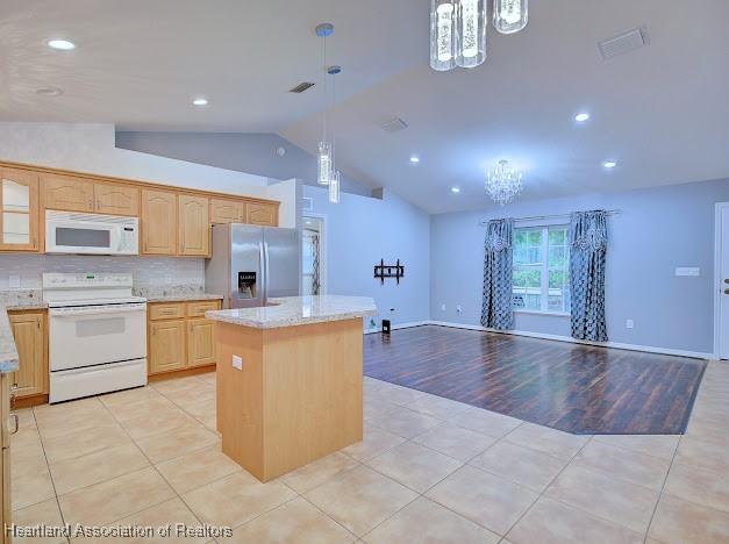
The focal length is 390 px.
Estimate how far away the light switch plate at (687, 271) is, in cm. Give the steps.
Opposite edges: (675, 272), (700, 272)
Actual size ≈ 34.8 cm
Size in the image = 700 − 675 = 25 px
Depth = focal length × actual size / size in the image = 390 × 34.8 / 25 = 542.9 cm
